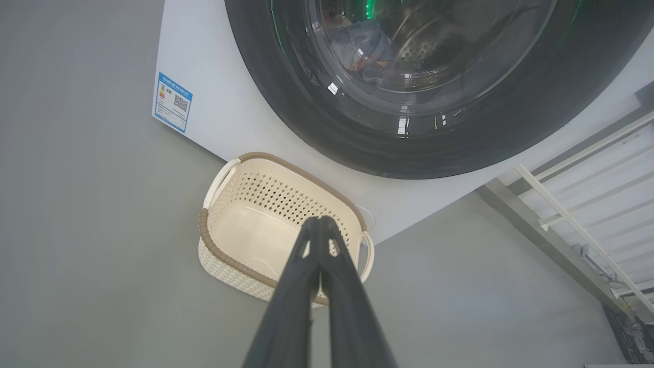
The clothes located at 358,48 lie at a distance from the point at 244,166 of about 28 cm.
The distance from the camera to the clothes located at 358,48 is 41 cm.
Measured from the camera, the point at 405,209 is 52 cm away.
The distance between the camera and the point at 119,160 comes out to 43 cm.
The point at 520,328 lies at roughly 83 cm from the camera.
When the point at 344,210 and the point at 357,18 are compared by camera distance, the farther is the point at 344,210.
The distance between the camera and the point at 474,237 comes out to 100 cm.
